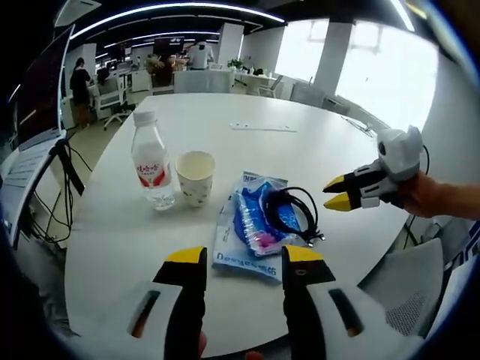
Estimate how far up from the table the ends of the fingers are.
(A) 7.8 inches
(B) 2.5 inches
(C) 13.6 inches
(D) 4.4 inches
D
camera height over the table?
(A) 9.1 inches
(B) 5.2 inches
A
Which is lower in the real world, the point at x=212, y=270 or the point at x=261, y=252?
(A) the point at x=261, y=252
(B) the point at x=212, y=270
B
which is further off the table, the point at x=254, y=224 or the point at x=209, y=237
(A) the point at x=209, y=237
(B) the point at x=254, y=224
B
